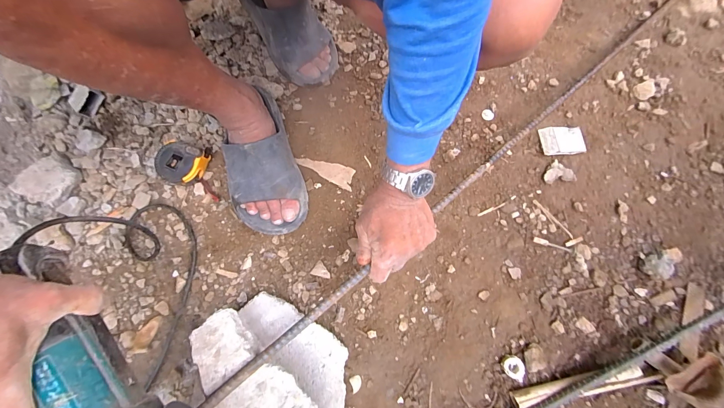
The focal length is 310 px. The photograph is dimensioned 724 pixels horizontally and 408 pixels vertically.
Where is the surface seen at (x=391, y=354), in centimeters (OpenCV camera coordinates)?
(4.1, 21.1, 43.0)

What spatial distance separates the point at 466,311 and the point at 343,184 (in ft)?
0.89

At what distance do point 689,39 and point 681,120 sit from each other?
0.737 ft

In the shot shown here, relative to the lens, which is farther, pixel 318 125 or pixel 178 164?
pixel 318 125

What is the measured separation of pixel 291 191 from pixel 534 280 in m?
0.39

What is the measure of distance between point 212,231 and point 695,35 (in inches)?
40.08

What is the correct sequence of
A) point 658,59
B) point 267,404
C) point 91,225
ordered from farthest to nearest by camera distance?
point 658,59, point 91,225, point 267,404

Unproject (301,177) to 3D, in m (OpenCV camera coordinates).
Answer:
(-0.101, -0.045, 0.518)

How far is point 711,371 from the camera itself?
373 millimetres

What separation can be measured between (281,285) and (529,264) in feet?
1.24

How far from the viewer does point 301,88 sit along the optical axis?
0.58 m

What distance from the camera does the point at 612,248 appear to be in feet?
1.57

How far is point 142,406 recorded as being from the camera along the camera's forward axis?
0.27m

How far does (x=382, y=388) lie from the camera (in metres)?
0.42

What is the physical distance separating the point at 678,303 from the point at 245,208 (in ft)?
2.17

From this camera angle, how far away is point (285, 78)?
1.930 ft

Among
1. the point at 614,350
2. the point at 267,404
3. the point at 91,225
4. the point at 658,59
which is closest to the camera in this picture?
the point at 267,404

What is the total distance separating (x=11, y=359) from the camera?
0.23m

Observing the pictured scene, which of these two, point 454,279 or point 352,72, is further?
point 352,72

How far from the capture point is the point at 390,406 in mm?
413

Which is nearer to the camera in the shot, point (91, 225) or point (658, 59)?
point (91, 225)

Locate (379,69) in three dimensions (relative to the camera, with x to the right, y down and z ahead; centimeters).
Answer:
(3.5, -26.4, 60.5)

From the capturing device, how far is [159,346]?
1.485ft
